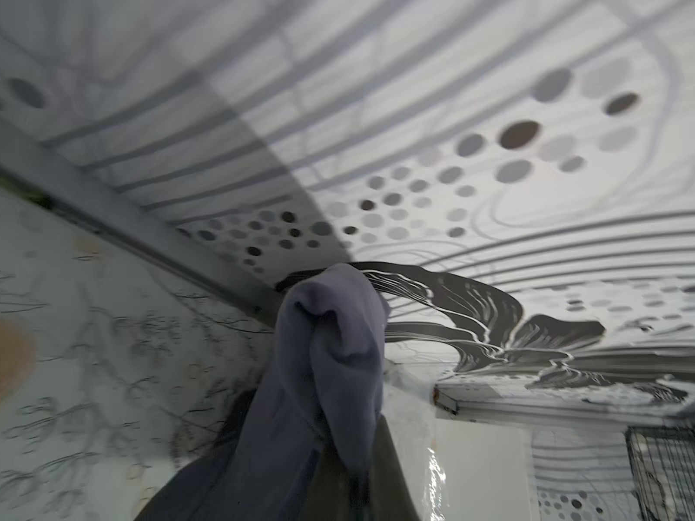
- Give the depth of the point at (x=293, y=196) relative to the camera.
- 14.4 centimeters
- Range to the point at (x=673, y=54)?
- 7.4 centimeters
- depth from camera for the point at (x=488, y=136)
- 10.1 centimeters
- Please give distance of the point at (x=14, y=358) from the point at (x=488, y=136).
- 21.9 centimeters
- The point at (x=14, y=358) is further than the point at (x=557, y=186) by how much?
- 2.2 centimeters
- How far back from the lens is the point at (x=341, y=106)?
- 10.0 centimeters
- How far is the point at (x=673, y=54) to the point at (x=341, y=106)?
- 9.0 centimeters
